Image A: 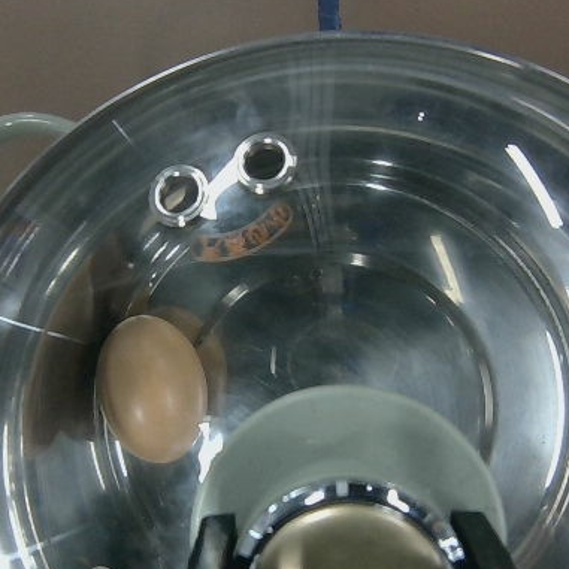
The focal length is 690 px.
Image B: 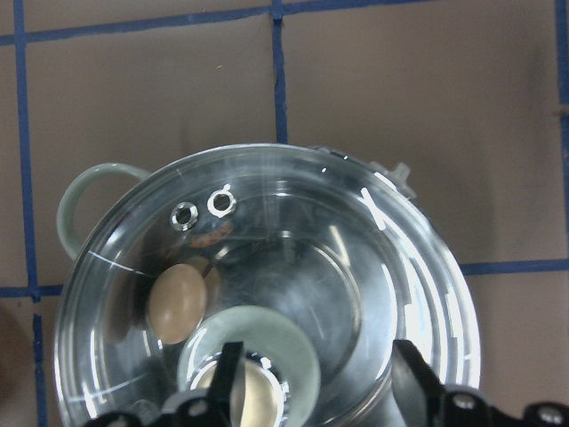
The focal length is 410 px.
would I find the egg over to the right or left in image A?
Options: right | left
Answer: left
